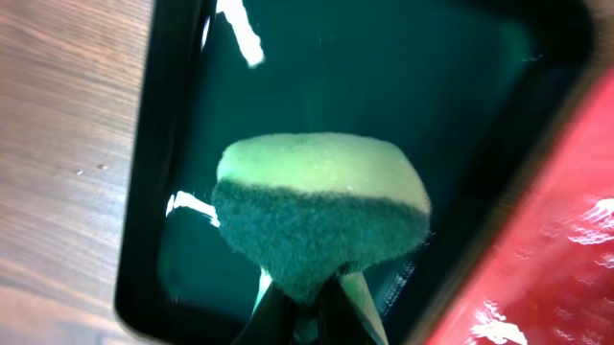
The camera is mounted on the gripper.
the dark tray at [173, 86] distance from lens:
17 centimetres
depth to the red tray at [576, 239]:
19 centimetres
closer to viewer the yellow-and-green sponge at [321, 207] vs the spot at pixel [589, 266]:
the yellow-and-green sponge at [321, 207]
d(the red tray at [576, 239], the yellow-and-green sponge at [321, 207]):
21 centimetres
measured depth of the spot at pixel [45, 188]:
23 centimetres
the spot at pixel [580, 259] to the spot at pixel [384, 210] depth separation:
13 centimetres
